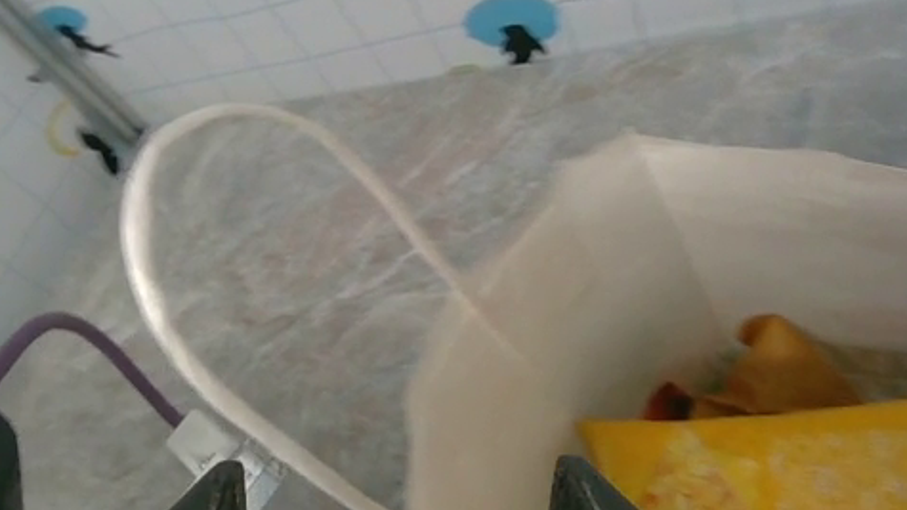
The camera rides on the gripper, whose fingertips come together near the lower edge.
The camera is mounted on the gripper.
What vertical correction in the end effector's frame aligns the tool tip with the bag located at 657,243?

Down by 4.0 cm.

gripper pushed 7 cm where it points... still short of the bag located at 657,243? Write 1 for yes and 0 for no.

1

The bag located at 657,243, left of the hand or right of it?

Right.

